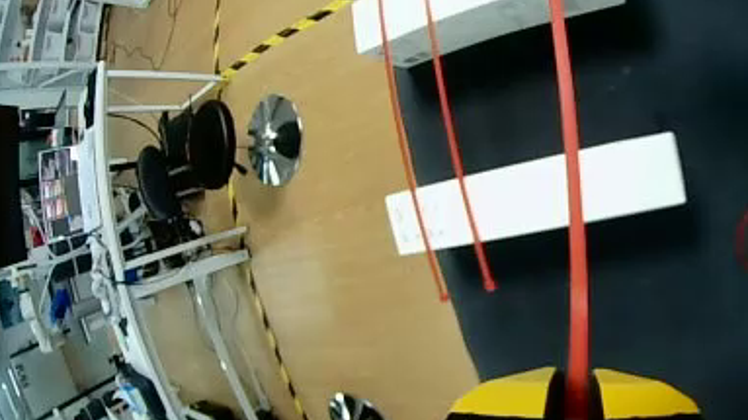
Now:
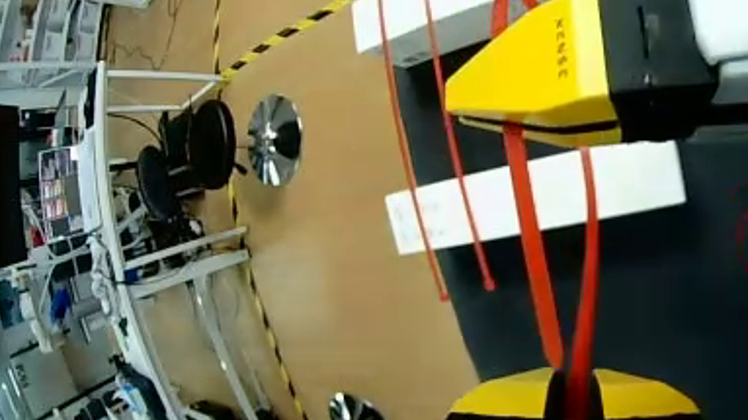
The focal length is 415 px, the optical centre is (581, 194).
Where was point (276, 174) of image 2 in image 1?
[276, 174]
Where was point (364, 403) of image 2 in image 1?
[364, 403]
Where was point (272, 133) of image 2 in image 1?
[272, 133]
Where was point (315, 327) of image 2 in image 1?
[315, 327]
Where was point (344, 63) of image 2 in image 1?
[344, 63]
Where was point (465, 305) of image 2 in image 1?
[465, 305]
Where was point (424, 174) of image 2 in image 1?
[425, 174]
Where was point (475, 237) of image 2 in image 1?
[475, 237]
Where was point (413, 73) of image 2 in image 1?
[413, 73]
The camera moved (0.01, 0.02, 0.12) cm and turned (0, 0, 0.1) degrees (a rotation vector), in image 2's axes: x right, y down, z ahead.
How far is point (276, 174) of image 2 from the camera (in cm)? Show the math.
In image 1: (276, 174)
Lens distortion: too large to triangulate
Depth ≈ 134.8 cm
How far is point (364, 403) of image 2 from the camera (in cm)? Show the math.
In image 1: (364, 403)
Lens distortion: too large to triangulate
Depth ≈ 145.9 cm
